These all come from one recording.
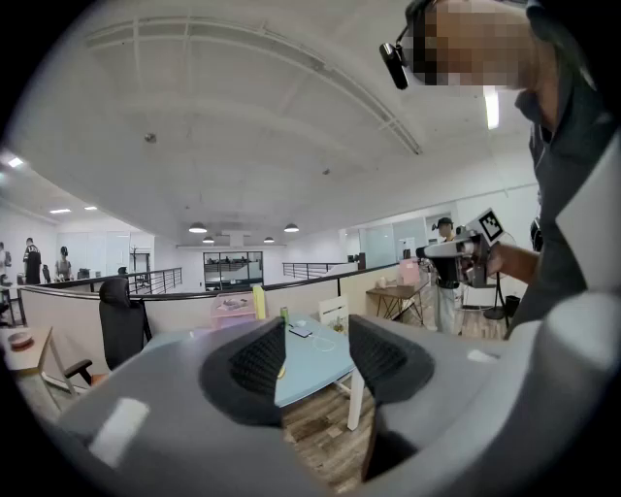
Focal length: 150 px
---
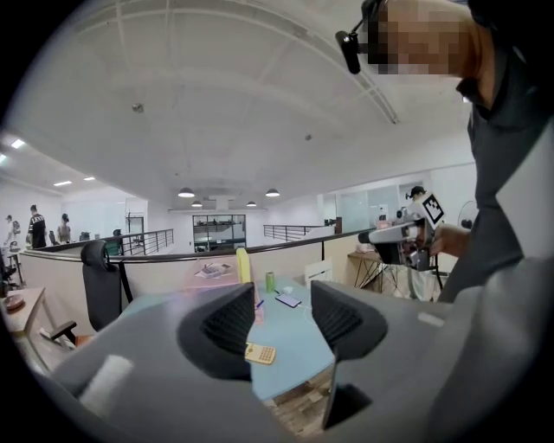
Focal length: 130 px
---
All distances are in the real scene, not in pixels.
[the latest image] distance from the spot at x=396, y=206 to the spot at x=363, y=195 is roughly 1.38m
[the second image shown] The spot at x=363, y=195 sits 4.70m from the camera.
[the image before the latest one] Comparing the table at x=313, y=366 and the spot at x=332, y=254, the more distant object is the spot at x=332, y=254.
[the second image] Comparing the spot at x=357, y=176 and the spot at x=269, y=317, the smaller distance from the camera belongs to the spot at x=269, y=317.
